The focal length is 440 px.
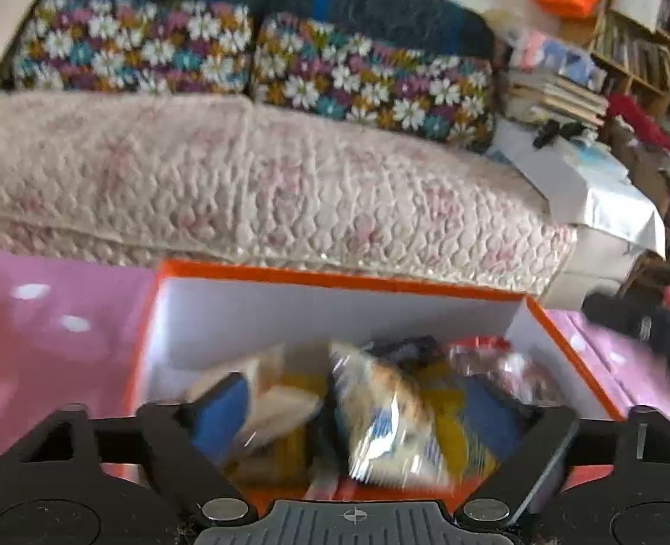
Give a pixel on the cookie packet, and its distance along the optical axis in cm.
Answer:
[395, 429], 21.8 cm

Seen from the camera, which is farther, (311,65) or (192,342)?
(311,65)

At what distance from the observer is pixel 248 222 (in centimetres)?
75.5

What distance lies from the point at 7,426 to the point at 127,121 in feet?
2.457

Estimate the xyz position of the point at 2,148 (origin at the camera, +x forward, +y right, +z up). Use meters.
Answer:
(0.624, -0.616, 0.227)

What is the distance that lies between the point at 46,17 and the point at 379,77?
104.1cm

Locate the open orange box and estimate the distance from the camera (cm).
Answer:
(339,279), 30.9 cm

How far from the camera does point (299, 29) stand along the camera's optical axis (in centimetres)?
117.5

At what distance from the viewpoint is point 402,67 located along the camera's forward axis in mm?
1245

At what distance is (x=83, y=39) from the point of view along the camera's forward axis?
97.5cm

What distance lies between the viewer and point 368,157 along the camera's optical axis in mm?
935

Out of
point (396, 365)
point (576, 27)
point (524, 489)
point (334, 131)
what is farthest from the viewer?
point (576, 27)

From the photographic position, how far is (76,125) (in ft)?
2.424

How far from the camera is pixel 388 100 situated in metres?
1.207

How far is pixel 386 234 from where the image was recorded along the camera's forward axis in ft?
2.712

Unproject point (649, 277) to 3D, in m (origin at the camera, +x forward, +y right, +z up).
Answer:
(1.394, 1.201, -0.016)

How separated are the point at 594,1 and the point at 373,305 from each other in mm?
1777

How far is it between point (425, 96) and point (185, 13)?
0.761 metres

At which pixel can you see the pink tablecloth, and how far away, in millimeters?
(24, 356), 291 millimeters

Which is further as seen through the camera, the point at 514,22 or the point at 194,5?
the point at 514,22
